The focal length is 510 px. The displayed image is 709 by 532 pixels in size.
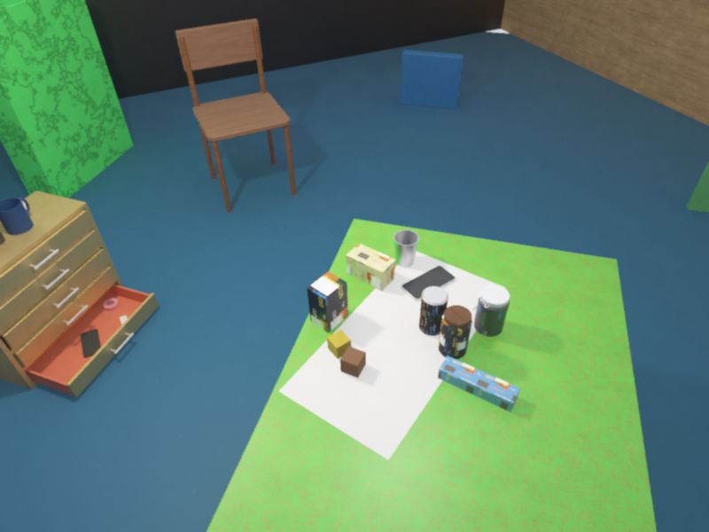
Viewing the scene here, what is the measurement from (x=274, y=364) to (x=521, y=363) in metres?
1.098

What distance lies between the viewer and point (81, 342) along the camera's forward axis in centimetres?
214.2

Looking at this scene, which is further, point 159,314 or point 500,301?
point 159,314

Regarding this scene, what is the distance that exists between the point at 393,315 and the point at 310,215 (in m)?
1.530

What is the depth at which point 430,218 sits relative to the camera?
9.109 ft

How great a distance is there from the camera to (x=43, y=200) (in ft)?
6.742

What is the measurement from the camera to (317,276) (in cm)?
245.0

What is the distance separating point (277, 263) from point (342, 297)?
1252 mm

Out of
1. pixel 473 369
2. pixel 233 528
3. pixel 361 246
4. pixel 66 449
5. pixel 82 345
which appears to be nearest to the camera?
pixel 233 528

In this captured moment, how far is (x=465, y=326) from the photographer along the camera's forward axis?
119.4 centimetres

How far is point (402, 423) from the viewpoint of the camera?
3.754 ft

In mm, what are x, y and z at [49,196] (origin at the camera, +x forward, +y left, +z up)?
(2077, 1235, 281)

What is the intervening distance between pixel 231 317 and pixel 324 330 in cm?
102.3

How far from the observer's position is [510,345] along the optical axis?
1.304 meters

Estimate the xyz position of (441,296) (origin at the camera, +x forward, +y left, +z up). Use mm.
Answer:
(1266, -215, -75)

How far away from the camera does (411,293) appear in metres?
1.439

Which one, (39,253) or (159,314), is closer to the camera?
(39,253)
